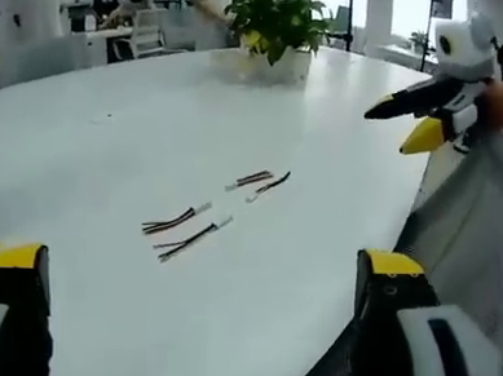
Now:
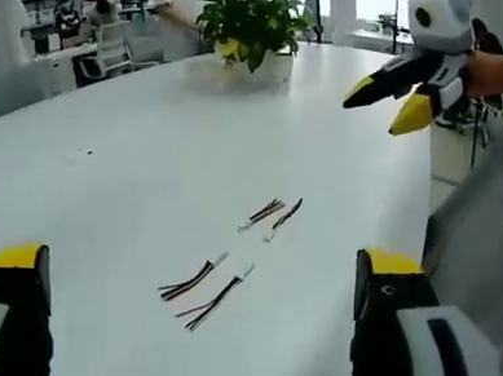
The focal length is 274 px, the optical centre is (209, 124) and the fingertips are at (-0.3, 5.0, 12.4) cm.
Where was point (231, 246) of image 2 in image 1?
[215, 200]
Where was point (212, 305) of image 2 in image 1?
[186, 243]
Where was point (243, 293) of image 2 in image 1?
[218, 239]
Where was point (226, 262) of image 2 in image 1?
[208, 212]
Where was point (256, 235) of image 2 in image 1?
[240, 195]
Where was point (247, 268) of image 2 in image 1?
[225, 219]
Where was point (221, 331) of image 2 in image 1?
[189, 266]
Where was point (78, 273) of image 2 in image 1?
[75, 209]
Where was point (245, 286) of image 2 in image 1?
[220, 233]
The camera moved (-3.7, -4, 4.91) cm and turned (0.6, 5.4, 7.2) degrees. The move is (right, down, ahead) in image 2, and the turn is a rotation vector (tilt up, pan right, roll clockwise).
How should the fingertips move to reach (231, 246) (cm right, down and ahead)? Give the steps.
Match in image 1: (215, 200)
Lens distortion: too large to triangulate
Depth by eye ≈ 30.0 cm
Right of the camera ≈ 2.6 cm
Down from the camera ≈ 14.4 cm
From the fingertips = (right, down, depth) − fingertips = (2.6, 14.4, 30.0) − (-0.3, 5.0, 12.4) = (2.9, 9.4, 17.6) cm
Between the fingers? no
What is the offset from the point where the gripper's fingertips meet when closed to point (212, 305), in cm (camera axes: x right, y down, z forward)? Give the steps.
Match in image 1: (186, 243)
Lens distortion: too large to triangulate
Depth by eye ≈ 22.7 cm
Right of the camera ≈ 0.3 cm
Down from the camera ≈ 17.8 cm
From the fingertips = (right, down, depth) − fingertips = (0.3, 17.8, 22.7) − (-0.3, 5.0, 12.4) = (0.6, 12.8, 10.3) cm
Between the fingers? no
